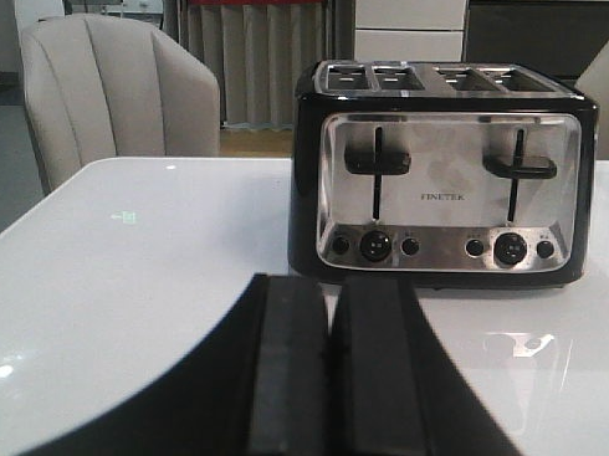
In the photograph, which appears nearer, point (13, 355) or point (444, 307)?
point (13, 355)

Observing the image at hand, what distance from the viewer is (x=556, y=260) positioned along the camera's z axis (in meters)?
0.516

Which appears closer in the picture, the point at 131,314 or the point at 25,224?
the point at 131,314

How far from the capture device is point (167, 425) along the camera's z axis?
0.238ft

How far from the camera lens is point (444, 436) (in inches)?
2.95

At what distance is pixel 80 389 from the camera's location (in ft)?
1.406

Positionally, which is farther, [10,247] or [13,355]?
[10,247]

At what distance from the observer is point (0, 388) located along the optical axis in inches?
16.98

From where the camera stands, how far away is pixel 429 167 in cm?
49.9

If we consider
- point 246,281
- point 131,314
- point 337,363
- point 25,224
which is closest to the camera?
point 337,363

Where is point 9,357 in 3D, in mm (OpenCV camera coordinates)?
(-213, 93, 465)

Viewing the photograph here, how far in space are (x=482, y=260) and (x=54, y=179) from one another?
1137mm

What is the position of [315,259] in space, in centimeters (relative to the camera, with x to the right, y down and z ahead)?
(0.9, 2.7, 53.2)

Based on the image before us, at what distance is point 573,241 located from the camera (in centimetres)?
51.3

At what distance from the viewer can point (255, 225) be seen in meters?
0.693

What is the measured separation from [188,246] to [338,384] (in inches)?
22.25

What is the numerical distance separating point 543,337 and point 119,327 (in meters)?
0.333

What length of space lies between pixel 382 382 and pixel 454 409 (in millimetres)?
10

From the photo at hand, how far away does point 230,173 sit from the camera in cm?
87.0

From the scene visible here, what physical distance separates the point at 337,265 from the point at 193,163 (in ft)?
1.471

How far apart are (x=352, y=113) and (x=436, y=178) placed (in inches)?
3.55

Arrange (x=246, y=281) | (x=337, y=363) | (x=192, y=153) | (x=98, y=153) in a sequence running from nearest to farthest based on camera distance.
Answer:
(x=337, y=363) < (x=246, y=281) < (x=98, y=153) < (x=192, y=153)

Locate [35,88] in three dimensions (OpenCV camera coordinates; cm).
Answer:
(-58.2, -30.3, 134.0)
